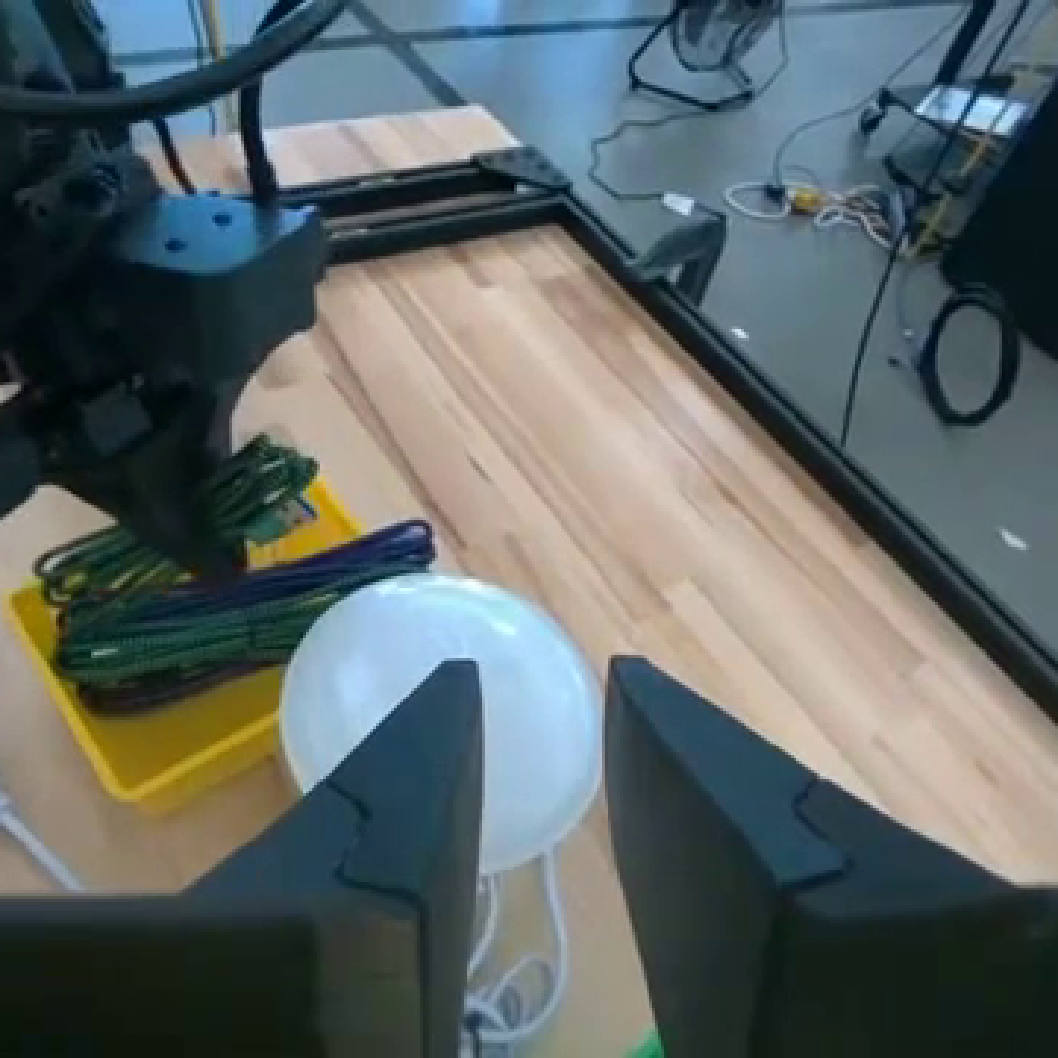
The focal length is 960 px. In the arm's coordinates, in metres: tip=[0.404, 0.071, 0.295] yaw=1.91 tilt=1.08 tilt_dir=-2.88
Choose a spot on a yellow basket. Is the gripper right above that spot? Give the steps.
Yellow basket: at (163, 753)
Spot straight below the gripper: below the image
Offset right in the image ≈ -0.100 m
Offset up in the image ≈ 0.139 m
Image right, in the arm's axes = (cos(yaw), sin(yaw)) = (cos(1.91), sin(1.91)) = (-0.333, 0.943)
Image up, in the arm's axes = (-sin(yaw), cos(yaw)) = (-0.943, -0.333)
Move = offset right · image right + offset up · image up = -0.100 · (-0.333, 0.943) + 0.139 · (-0.943, -0.333) = (-0.098, -0.141) m
Goal = tip + move = (0.404, 0.071) + (-0.098, -0.141) = (0.306, -0.070) m
Distance to move = √((-0.098)² + (-0.141)²) = 0.172 m
Lined up (within 0.02 m)? 0.172 ≥ 0.02, so no
